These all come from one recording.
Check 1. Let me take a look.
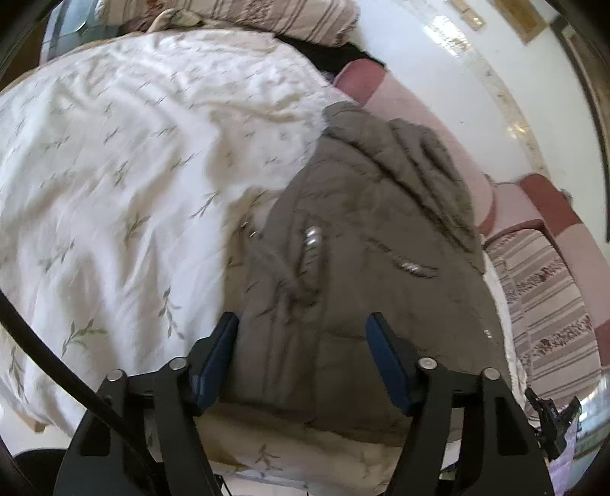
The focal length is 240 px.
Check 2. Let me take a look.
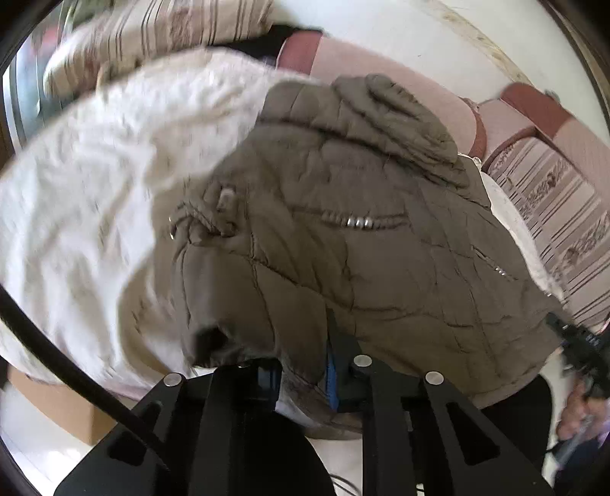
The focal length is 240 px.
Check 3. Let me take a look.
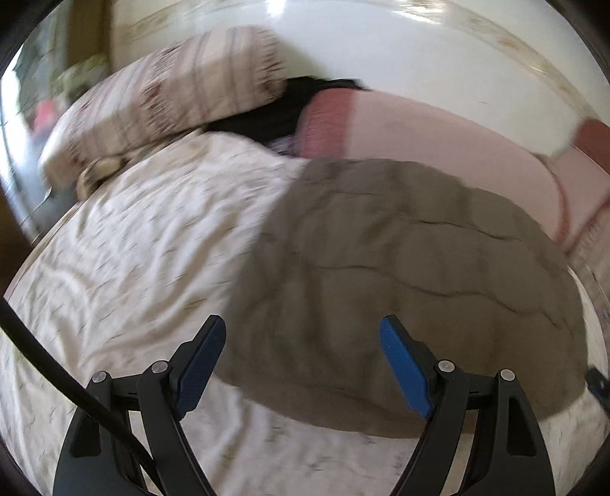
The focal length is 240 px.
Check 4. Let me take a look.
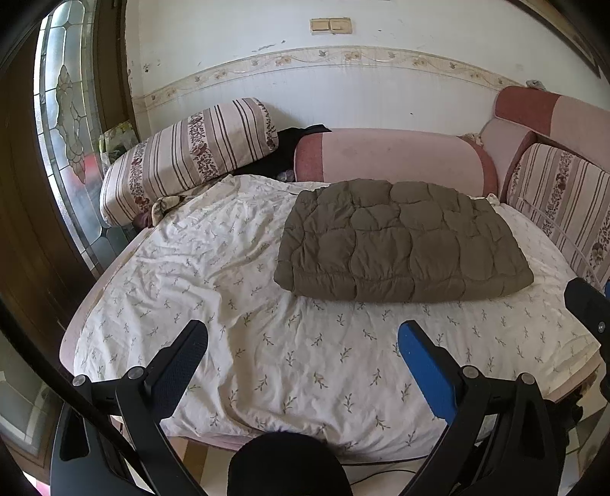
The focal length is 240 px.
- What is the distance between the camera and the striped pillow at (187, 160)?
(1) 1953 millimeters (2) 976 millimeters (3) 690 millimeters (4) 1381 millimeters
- 3
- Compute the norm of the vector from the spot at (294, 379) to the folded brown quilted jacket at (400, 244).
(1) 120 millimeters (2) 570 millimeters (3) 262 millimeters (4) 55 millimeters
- 3
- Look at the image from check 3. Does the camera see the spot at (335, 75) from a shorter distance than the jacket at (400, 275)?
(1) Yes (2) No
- 2
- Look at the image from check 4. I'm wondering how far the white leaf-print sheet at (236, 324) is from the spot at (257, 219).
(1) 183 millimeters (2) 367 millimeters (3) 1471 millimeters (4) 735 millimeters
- 2
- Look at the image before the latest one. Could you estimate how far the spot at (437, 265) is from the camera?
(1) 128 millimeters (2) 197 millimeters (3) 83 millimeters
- 2
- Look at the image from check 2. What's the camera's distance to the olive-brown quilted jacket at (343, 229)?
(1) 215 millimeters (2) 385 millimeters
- 1
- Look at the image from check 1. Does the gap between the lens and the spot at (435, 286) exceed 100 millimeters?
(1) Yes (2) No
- 1
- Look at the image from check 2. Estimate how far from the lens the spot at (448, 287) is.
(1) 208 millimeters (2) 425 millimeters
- 1
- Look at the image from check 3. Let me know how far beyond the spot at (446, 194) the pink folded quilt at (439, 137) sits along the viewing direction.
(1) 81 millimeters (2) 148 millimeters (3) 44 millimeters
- 2
